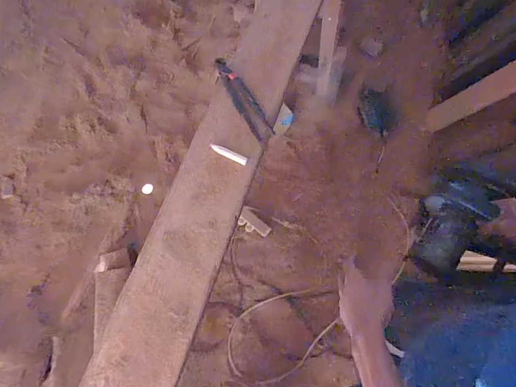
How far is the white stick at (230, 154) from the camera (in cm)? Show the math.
Edge pixels: (209, 145), (247, 162)
Physical size ≈ 8.3 cm
Size in pixels = √((247 − 209)² + (162 − 145)²) = 42 px
Focal length ≈ 320 px
Depth = focal length × physical size ÷ size in pixels = 320 × 8.3 ÷ 42 = 63.2 cm
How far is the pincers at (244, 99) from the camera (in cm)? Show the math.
Edge pixels: (213, 62), (262, 138)
Physical size ≈ 19.8 cm
Size in pixels = √((262 − 213)² + (138 − 62)²) = 90 px
Depth = focal length × physical size ÷ size in pixels = 320 × 19.8 ÷ 90 = 70.4 cm
